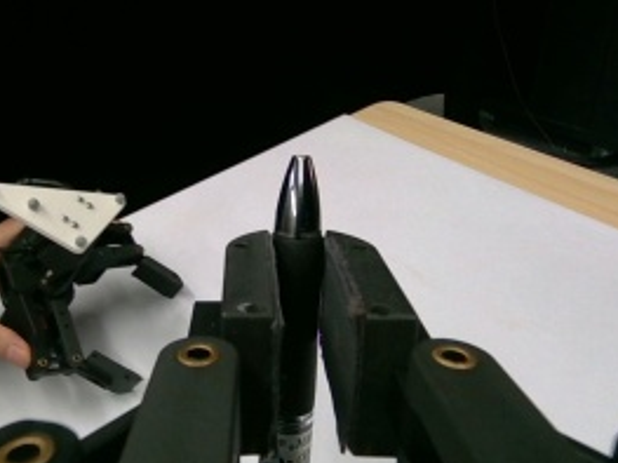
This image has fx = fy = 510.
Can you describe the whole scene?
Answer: A black gripper holds a pen with a shiny metal tip upright over a table with a white covering. At the left, part of a hand is next to another black gripper with a white plate on it. The background is very dark.
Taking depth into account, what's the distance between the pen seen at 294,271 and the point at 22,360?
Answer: Approximately 27.2 centimetres.
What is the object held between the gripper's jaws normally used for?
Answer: It is normally used for writing.
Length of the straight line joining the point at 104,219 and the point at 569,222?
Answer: About 37.0 centimetres apart.
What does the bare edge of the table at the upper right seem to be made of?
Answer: Light-coloured wood
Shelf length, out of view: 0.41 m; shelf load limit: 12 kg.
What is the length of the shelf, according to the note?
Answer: 0.41 m
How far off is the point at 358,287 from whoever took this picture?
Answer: 8.4 centimetres, roughly.
